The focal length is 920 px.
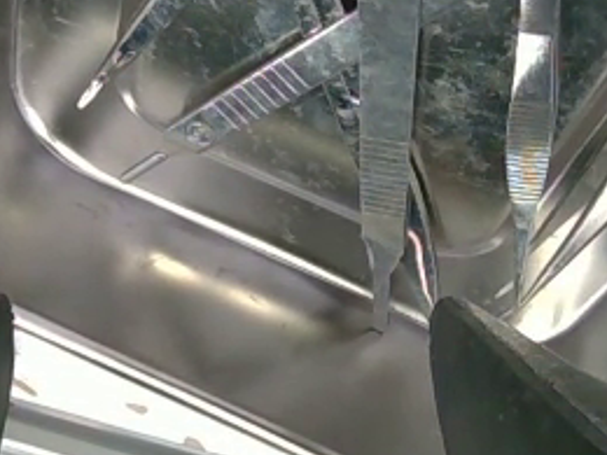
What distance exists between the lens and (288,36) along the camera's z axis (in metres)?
0.178

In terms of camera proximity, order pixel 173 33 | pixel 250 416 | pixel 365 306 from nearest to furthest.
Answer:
pixel 173 33 < pixel 250 416 < pixel 365 306

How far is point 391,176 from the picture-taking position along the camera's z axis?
188 millimetres

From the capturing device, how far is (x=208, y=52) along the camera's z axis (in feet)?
0.617

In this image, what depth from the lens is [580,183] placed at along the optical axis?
17.6 cm

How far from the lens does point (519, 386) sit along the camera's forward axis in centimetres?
10.7

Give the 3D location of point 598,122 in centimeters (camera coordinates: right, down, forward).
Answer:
(5.3, -1.9, 16.9)

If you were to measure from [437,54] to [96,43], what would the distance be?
7.5 cm

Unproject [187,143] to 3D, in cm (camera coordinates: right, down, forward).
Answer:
(-2.6, -1.9, 20.6)

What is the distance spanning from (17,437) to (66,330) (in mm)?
200

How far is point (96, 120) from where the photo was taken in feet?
0.705

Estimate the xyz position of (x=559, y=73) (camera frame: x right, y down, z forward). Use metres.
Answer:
(0.044, -0.027, 0.164)

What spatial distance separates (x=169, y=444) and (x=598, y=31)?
238 mm

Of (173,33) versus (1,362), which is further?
(173,33)

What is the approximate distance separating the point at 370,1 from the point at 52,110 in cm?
9.4

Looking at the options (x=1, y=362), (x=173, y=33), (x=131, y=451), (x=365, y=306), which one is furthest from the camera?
(x=131, y=451)

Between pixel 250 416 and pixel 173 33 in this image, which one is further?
pixel 250 416

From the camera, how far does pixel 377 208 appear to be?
0.196 m

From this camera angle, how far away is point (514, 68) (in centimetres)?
16.7

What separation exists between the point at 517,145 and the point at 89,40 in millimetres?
93

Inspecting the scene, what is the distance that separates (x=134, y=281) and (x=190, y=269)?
0.015 meters

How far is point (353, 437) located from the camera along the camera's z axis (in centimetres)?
21.6

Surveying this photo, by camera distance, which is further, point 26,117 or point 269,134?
point 26,117
